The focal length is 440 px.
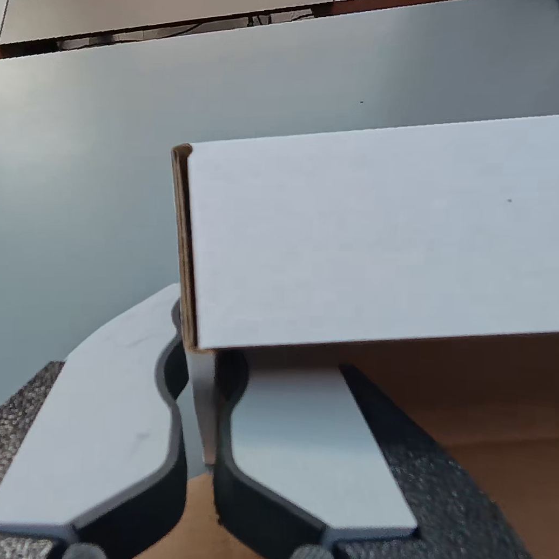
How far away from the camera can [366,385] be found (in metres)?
0.09

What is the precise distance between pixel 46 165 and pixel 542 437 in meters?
0.27

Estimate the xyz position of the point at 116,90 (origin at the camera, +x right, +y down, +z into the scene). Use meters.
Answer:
(-0.111, -0.125, 0.289)

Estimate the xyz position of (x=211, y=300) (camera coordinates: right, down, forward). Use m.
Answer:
(-0.013, 0.004, 0.077)

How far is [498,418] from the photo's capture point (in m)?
0.18

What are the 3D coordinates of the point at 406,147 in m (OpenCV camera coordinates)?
(0.025, -0.027, 0.102)

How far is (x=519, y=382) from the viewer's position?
188 mm

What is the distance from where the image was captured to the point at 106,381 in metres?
0.08

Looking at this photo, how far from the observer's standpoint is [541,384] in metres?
0.19

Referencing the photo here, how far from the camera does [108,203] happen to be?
0.750ft

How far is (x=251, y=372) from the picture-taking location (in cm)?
9.0

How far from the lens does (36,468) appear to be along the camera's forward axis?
6.2 centimetres

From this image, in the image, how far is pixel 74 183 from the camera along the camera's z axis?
0.773 ft
